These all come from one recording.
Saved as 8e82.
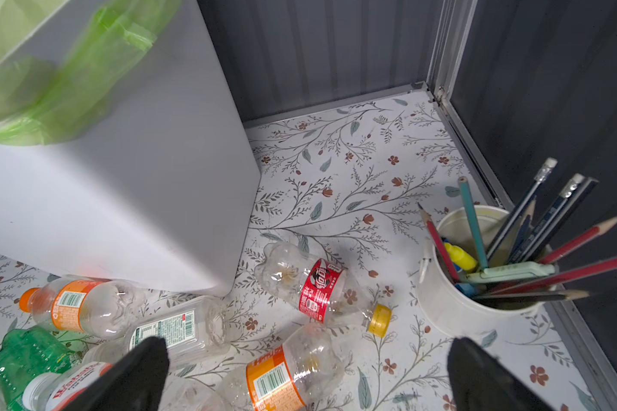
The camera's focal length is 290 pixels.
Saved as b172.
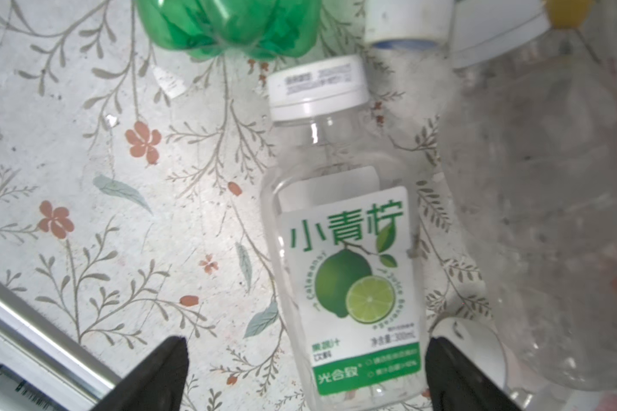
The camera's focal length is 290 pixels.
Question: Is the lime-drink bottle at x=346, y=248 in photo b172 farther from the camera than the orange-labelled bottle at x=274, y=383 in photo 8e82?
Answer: No.

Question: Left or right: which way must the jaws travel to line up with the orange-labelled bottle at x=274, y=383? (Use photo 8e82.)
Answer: left

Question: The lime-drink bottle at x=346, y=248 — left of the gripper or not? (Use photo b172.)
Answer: No.

